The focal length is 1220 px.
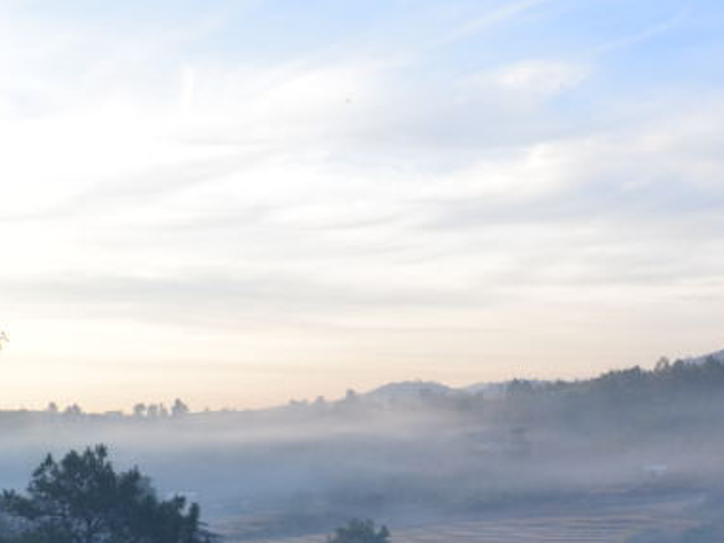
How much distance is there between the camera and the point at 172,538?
7302cm

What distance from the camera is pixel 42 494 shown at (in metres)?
73.9

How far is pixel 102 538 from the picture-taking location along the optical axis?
76.9 meters

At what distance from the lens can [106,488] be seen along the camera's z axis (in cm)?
7355

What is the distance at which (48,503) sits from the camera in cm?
7414

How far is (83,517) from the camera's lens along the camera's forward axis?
7365 cm
